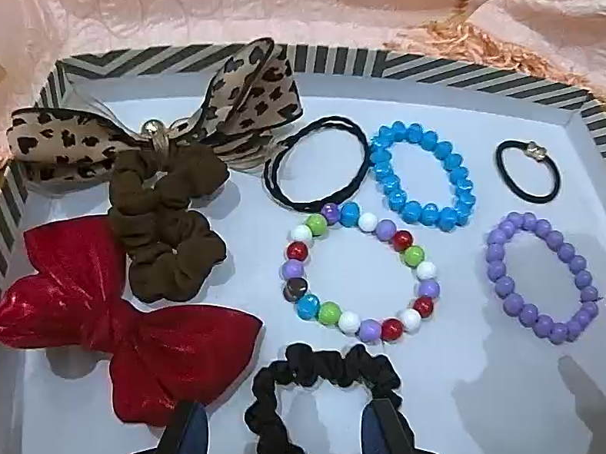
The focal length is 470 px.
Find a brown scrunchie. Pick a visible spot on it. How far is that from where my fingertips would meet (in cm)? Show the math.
Where the fingertips would meet: at (286, 414), depth ≈ 13.1 cm
Brown scrunchie: at (172, 249), depth ≈ 19.2 cm
Ahead = object depth - fingertip depth = 19.2 - 13.1 = 6.1 cm
Right of the fingertips ≈ -4.8 cm
Down from the fingertips ≈ -5.2 cm
Distance = sqrt(ahead^2 + right^2 + down^2) = sqrt(6.1^2 + (-4.8)^2 + (-5.2)^2) = 9.3 cm
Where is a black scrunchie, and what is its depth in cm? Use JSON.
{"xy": [305, 366], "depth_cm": 17.9}
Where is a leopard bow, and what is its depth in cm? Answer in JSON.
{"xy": [254, 96], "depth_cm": 21.7}
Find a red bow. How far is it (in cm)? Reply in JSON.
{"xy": [172, 352], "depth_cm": 17.1}
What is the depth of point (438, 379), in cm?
19.1
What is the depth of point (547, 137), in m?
0.265
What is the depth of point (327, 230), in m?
0.218
